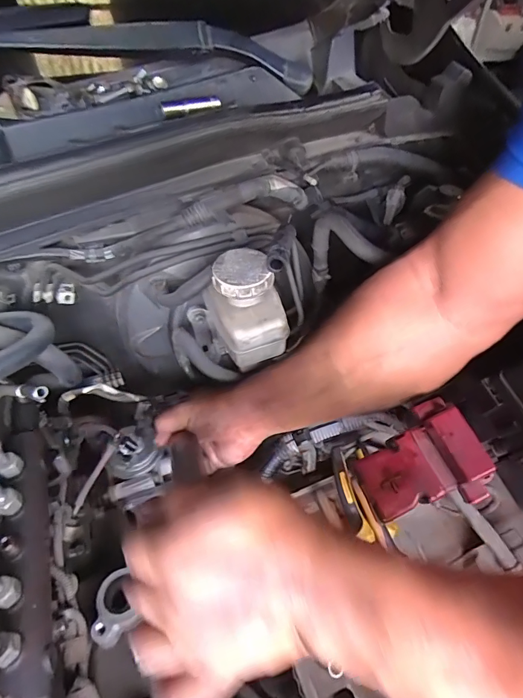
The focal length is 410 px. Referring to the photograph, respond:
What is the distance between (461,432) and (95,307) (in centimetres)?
46.7

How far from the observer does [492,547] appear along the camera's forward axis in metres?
0.398

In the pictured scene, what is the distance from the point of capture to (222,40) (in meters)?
0.423

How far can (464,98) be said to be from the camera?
48.5 cm

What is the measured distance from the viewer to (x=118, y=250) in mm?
450

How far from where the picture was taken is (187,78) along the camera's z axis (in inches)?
17.26

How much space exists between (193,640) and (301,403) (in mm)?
220

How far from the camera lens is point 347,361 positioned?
1.197 feet

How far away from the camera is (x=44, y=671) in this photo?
28.3 centimetres

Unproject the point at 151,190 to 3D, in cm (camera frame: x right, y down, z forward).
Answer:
(-11.6, -16.7, 43.0)

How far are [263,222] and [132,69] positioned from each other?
20.3cm

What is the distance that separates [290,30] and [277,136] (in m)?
0.178

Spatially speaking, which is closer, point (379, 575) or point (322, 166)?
point (379, 575)

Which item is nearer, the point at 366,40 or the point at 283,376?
the point at 283,376

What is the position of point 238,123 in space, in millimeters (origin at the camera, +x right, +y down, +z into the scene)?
(-22, -214, 384)

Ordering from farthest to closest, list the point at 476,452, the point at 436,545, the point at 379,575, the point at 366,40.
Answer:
the point at 366,40 > the point at 436,545 > the point at 476,452 > the point at 379,575

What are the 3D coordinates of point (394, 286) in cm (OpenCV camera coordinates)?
(10.9, -5.1, 33.5)

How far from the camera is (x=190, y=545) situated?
0.217 meters

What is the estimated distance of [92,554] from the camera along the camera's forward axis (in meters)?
0.439

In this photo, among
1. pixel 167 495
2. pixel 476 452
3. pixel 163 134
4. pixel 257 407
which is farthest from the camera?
pixel 257 407

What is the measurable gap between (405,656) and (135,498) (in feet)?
1.290

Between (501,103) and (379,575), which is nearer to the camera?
(379,575)

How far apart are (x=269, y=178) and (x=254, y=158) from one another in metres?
0.036
